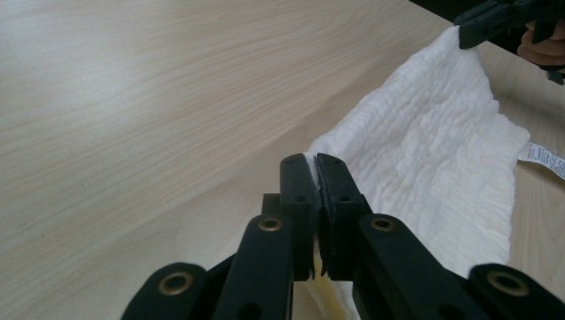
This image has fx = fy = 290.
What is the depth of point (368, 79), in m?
0.299
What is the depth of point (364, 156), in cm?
18.1
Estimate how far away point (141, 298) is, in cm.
5.3
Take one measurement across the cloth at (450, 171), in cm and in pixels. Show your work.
True size ≈ 13.9 cm
Edge pixels: (379, 88), (509, 240)
Size in pixels = √((509 - 379)² + (240 - 88)²) = 200 px
